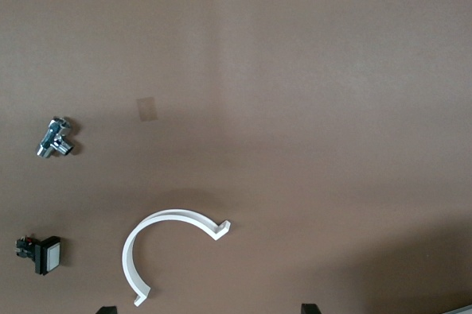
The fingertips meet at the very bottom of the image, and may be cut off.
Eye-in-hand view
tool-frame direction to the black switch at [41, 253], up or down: down
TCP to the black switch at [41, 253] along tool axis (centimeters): 27.7
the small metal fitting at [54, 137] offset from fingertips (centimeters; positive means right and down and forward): -22.3, -11.6, 25.1
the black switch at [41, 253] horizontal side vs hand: left
